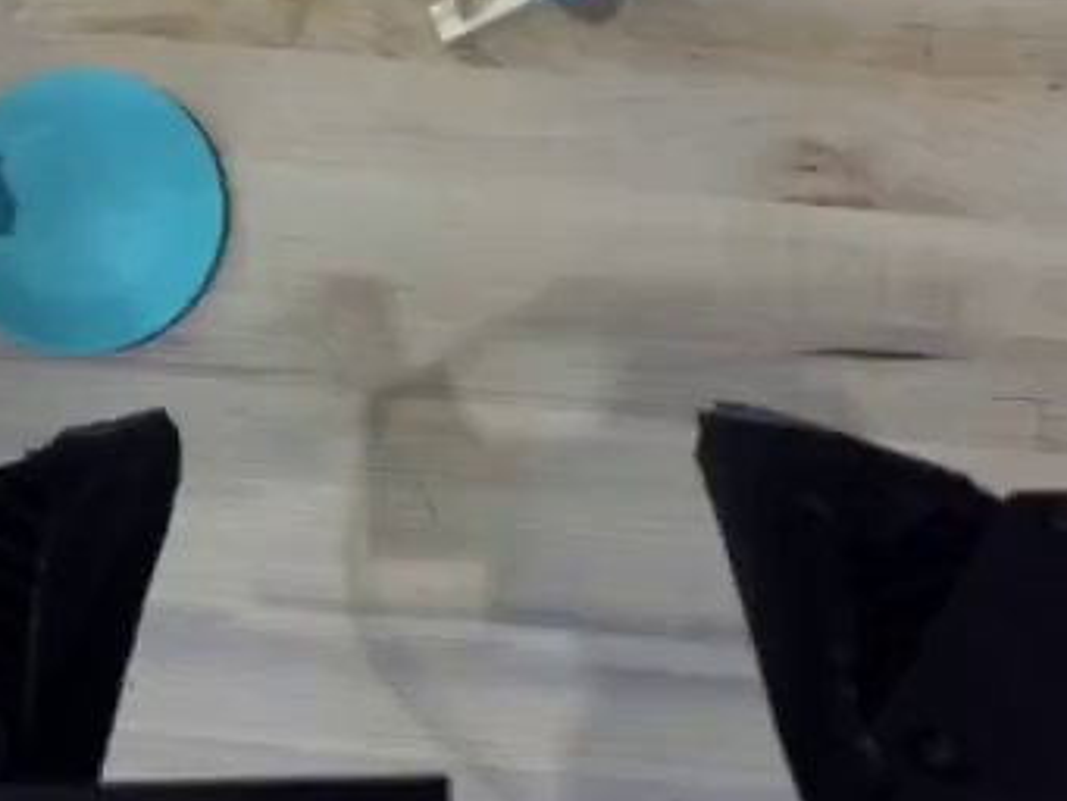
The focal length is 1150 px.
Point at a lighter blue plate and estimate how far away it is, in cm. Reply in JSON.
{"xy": [86, 170], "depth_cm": 46.3}
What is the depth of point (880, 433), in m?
0.461
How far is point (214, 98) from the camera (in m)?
0.467
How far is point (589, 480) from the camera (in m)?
0.462
